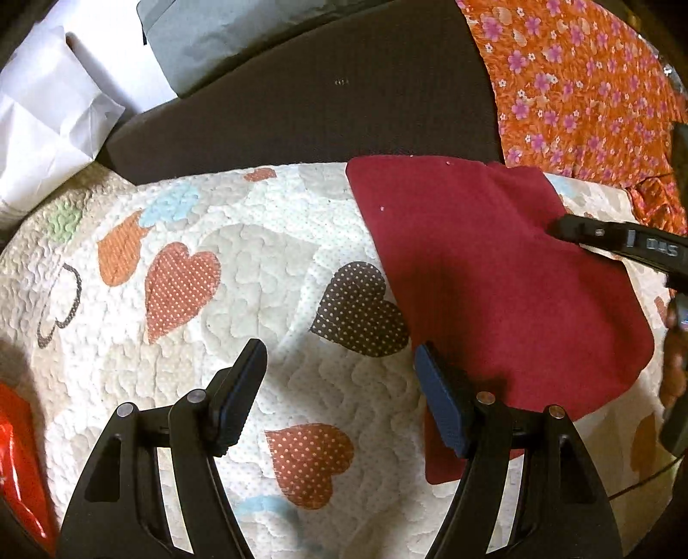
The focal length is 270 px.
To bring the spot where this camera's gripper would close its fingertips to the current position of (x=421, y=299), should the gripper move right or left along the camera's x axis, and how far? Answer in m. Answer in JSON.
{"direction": "right", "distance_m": 0.047}

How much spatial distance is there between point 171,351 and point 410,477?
0.20 m

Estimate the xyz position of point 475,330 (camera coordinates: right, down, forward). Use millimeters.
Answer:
(70, 25, 124)

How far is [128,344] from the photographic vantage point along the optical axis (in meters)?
0.18

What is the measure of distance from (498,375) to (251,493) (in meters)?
0.17

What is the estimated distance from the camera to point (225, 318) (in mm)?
197

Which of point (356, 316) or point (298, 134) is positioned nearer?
point (356, 316)

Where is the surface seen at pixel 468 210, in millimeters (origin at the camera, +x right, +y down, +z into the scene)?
(91, -52, 169)

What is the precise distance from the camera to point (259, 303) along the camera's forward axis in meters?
0.20

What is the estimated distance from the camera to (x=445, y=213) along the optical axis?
169mm

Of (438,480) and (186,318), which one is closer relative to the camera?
(438,480)

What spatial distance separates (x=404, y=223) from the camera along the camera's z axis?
174 mm

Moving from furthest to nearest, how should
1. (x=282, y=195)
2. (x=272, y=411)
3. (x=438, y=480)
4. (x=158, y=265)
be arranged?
(x=282, y=195)
(x=158, y=265)
(x=272, y=411)
(x=438, y=480)

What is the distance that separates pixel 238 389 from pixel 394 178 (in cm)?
18.6

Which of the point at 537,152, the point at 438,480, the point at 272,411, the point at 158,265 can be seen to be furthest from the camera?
the point at 537,152

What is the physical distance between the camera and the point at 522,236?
15.1 cm

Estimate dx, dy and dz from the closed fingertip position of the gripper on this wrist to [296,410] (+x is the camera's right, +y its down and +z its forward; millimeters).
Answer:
(-30, 52, 34)

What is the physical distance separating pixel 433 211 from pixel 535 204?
0.322 ft

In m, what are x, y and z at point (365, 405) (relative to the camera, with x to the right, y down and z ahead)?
(0.017, 0.083, 0.167)

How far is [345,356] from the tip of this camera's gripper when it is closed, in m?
0.06

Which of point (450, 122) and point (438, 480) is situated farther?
point (450, 122)

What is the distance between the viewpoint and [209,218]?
0.826 ft

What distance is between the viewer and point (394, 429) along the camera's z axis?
15.8 centimetres

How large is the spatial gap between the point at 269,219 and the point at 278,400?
0.17 m

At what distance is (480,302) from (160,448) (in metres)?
0.24

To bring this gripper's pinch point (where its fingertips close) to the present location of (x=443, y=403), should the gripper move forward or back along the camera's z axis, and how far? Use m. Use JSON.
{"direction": "back", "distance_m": 0.053}

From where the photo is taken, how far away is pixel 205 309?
200mm
